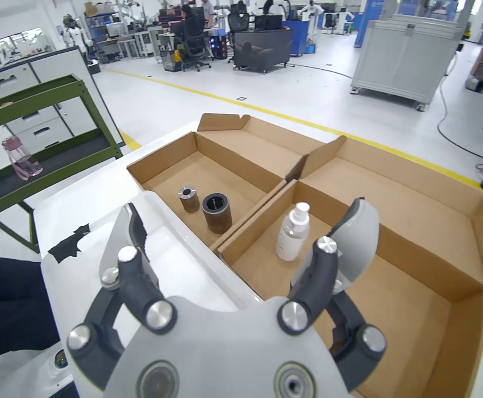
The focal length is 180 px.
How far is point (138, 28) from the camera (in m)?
4.595
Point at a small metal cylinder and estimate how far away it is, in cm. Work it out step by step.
Position in the image: (189, 198)
Edges: (185, 187), (193, 212)
Size in the image = √((193 − 185)² + (212 − 187)²) = 26 px
Physical size ≈ 5.8 cm
Depth = focal length × physical size ÷ size in the image = 180 × 5.8 ÷ 26 = 40.2 cm
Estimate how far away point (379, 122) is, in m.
1.759
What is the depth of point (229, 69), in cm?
359.1
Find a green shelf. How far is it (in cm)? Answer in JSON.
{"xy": [55, 96], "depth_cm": 67.8}
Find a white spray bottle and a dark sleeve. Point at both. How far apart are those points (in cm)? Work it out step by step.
White spray bottle: pixel (292, 236), depth ≈ 25.5 cm
Dark sleeve: pixel (216, 212), depth ≈ 31.7 cm
Gap in the image plane ≈ 11.7 cm
Depth gap = 31.7 − 25.5 = 6.2 cm
Distance = √(gap in the image plane² + depth gap²) = √(11.7² + 6.2²) = 13.2 cm
